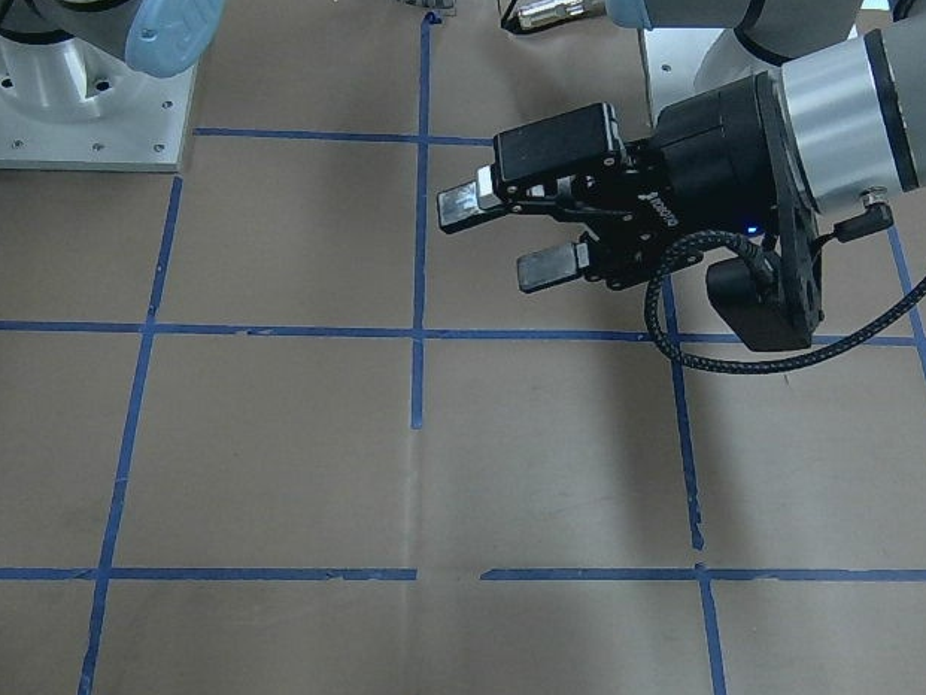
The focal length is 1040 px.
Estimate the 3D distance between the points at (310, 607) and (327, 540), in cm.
5.9
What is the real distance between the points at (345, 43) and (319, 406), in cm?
46.7
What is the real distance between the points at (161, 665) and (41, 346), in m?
0.331
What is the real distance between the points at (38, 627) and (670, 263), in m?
0.569
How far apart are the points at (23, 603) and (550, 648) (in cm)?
42.1
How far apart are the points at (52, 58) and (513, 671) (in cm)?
73.9
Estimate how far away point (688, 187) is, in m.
0.491
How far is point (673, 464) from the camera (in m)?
0.914
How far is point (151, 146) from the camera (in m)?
1.049
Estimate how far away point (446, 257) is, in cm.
101.2
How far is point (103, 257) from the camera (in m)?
0.993
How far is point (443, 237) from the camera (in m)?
1.028
